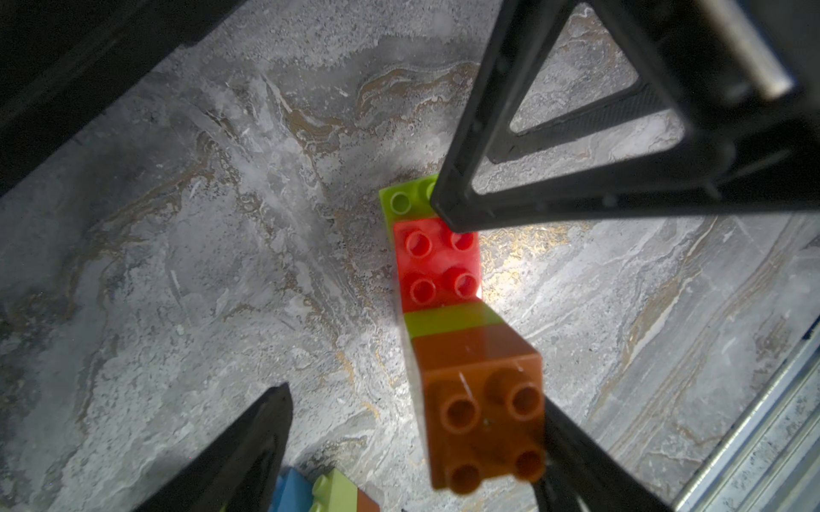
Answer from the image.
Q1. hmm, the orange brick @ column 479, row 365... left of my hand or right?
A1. Right

